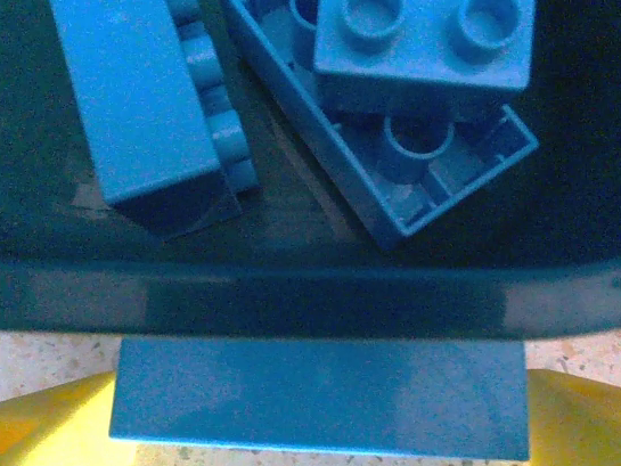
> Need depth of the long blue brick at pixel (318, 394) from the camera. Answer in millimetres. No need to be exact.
The distance between the lens and the long blue brick at pixel (318, 394) is 66 mm.
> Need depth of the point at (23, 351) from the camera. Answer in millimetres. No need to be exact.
The distance between the lens and the point at (23, 351) is 99 mm.
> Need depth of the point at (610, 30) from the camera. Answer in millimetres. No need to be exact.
The distance between the lens and the point at (610, 30) is 82 mm.
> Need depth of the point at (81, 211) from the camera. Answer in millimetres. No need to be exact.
The distance between the lens and the point at (81, 211) is 101 mm.
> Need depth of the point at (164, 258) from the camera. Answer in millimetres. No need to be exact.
The distance between the lens and the point at (164, 258) is 99 mm.
